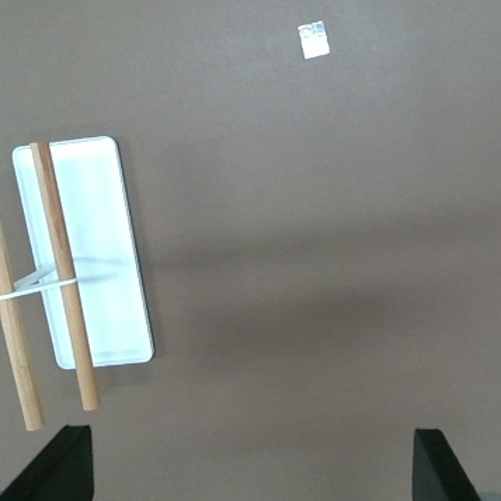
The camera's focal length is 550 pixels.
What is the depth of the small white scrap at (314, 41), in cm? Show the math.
Real span ≈ 3.2 cm
Opposite edges: (310, 24), (318, 57)
Span in pixels = √((318 − 310)² + (57 − 24)²) = 34 px
Distance from the camera = focal length × real span ÷ span in pixels = 550 × 3.2 ÷ 34 = 51.8 cm
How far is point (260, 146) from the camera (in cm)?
54.5
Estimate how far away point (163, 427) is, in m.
0.609
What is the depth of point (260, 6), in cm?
52.0
